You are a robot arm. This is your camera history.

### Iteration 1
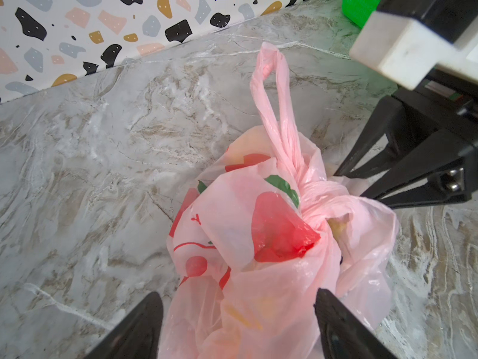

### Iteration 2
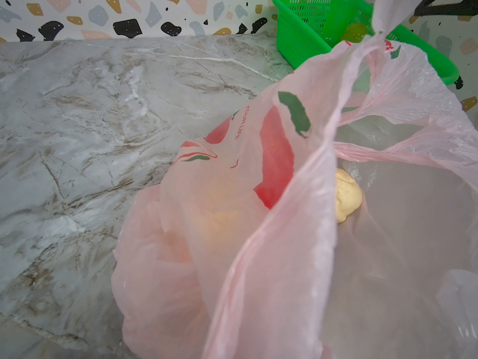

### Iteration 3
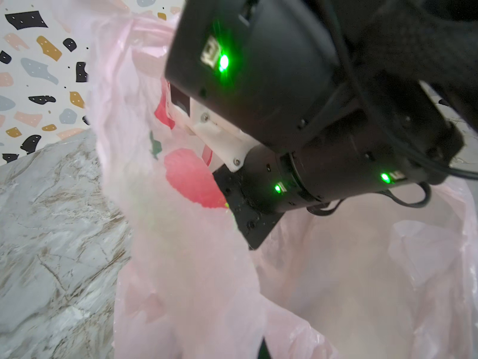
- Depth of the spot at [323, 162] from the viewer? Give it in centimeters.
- about 10.3 cm
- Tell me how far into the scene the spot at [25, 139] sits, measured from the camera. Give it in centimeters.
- about 47.6 cm
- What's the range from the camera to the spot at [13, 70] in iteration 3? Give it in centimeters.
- about 41.6 cm
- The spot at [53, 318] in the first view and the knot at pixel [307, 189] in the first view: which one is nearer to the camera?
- the knot at pixel [307, 189] in the first view
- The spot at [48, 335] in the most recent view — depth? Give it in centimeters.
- about 23.4 cm
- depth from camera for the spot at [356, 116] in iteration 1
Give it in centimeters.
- about 34.4 cm
